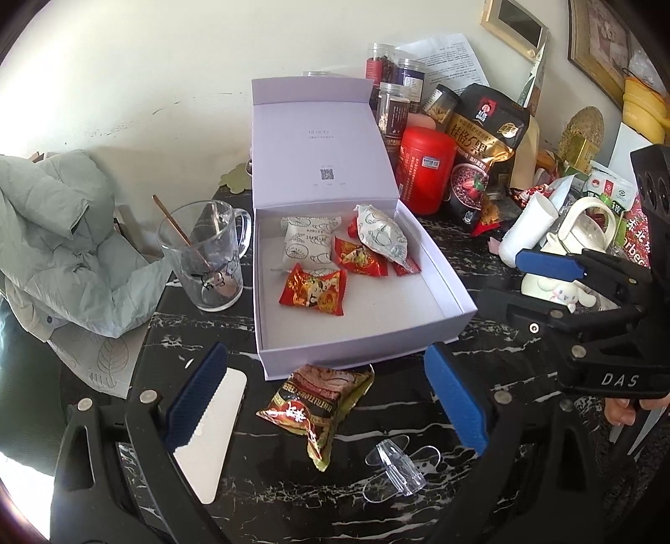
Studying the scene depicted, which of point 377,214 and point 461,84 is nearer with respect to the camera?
point 377,214

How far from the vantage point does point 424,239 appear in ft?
1.071

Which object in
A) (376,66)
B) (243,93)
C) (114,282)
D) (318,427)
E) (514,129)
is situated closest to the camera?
(318,427)

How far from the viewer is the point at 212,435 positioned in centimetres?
18.0

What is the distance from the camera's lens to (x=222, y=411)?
0.198 metres

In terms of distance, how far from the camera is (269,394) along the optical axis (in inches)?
8.76

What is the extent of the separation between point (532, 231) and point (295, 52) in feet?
1.914

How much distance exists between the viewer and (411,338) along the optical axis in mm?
234

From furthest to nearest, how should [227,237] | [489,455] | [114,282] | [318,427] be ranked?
[114,282] → [227,237] → [318,427] → [489,455]

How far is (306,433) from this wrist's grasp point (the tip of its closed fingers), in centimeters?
10.8

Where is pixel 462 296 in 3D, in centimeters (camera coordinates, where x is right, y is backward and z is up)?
(15.0, -25.7, -3.2)

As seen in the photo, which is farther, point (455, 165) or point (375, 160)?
point (455, 165)

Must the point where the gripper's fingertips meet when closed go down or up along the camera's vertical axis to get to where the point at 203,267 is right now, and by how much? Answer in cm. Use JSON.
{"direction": "up", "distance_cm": 3.5}

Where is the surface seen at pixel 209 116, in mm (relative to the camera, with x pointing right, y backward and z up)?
(-289, -501, 371)

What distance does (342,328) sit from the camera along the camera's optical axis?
27.9 centimetres

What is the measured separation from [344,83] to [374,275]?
1.155ft

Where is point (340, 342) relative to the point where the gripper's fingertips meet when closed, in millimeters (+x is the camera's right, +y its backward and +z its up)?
(11, -76, -27)

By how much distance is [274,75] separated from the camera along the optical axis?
451mm

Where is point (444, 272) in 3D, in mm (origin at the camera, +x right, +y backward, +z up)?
(143, -290, -5)

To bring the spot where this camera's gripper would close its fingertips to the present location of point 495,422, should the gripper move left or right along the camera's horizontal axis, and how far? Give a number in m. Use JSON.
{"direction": "right", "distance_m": 0.052}

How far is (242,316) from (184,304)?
8.3 centimetres

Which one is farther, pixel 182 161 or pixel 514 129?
pixel 182 161

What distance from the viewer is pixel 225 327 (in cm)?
27.4

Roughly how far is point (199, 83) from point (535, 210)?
728 mm

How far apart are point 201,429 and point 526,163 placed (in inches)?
26.42

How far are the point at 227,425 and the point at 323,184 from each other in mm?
330

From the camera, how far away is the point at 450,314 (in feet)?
0.920
